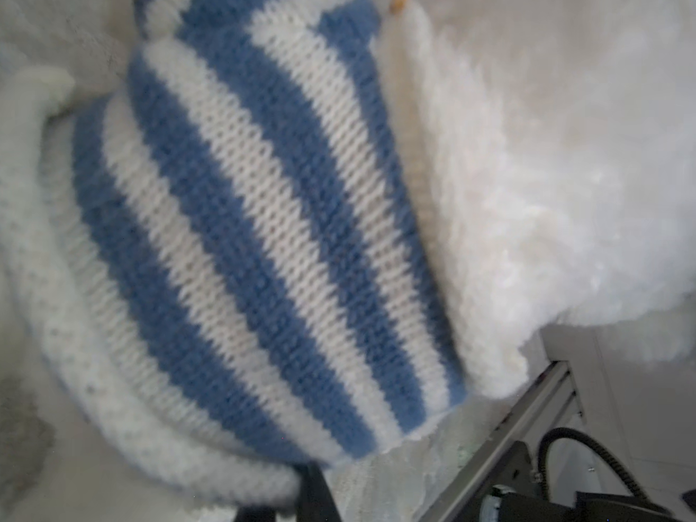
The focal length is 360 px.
How far away does pixel [551, 379] sit from the point where this was shot? Tell me briefly.
Answer:
Roughly 22.2 inches from the viewpoint.
distance from camera to pixel [91, 278]? Tell me briefly.
Answer:
About 2.2 inches from the camera.
Which one's further back, pixel [566, 453] or pixel [525, 196]? Tell me briefly.
Answer:
Pixel [566, 453] lies farther out.
